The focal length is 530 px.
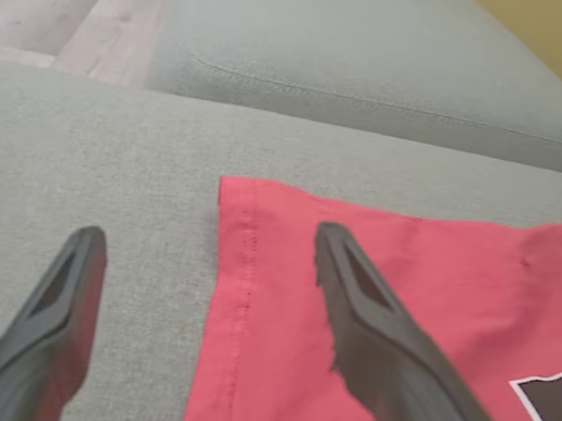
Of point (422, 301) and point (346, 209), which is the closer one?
point (422, 301)

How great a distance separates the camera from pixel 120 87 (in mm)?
401

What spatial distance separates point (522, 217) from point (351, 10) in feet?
1.431

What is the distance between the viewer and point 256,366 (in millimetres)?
214

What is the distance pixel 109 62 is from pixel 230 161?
102.1cm

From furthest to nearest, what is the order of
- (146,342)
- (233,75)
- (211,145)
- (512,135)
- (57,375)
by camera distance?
1. (512,135)
2. (233,75)
3. (211,145)
4. (146,342)
5. (57,375)

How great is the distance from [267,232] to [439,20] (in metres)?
0.645

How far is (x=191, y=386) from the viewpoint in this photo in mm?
200

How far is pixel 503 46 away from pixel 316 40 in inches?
12.99

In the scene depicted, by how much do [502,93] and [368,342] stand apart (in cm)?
63.9

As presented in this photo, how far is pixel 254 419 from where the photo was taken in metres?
0.197

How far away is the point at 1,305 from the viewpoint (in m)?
0.208

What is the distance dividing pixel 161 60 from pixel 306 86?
6.86 inches

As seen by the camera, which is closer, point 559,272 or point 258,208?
point 258,208

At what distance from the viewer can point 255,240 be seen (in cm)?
25.6

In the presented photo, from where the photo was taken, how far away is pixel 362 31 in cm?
66.6

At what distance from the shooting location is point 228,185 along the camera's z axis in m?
0.265

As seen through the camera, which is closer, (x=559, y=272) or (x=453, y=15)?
(x=559, y=272)

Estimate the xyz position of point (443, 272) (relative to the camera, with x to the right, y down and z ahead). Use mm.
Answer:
(81, 31, 283)

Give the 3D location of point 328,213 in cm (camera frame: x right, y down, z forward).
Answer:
(2.4, 0.2, 28.8)

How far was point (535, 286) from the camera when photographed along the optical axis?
0.925 ft

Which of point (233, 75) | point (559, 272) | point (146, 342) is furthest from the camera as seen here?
point (233, 75)

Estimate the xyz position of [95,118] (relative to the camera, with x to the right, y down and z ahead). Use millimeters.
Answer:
(-125, -63, 345)
